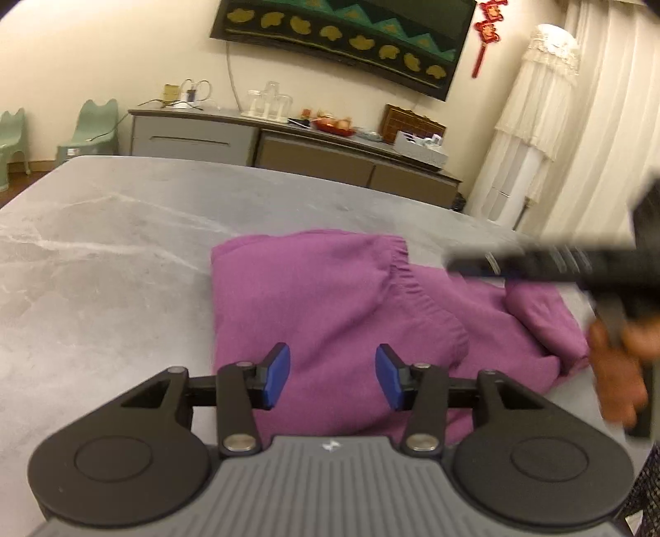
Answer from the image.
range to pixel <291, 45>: 47.0 in
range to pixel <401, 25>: 46.8 in
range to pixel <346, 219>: 19.0 in
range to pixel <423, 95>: 61.1 in
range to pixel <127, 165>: 17.2 in
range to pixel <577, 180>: 55.5 in
